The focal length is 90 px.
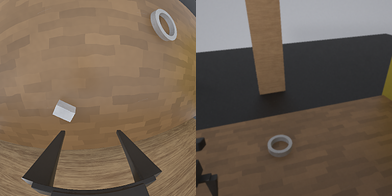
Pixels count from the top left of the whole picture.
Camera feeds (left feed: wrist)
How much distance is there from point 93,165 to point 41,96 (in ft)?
1.08

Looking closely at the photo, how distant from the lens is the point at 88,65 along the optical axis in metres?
0.19

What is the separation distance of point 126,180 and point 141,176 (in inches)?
12.25

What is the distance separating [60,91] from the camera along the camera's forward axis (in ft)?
0.67

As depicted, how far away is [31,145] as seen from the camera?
25.9cm

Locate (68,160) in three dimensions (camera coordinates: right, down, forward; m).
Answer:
(-0.120, 0.275, 0.316)

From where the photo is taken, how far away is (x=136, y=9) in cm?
15.2

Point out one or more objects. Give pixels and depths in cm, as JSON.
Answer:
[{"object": "block", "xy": [64, 111], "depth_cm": 19.2}]

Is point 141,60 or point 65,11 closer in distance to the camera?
point 65,11

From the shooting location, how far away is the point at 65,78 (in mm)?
196

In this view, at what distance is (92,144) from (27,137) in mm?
244

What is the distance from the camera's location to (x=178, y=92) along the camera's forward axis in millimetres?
278

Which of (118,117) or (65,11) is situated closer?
(65,11)

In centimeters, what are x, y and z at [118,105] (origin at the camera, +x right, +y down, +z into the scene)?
(5.6, 2.0, 24.5)

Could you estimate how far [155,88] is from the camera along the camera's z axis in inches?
9.70

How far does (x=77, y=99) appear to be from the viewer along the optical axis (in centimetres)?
22.0

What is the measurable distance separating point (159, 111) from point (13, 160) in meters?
0.68

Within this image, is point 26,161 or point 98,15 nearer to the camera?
point 98,15
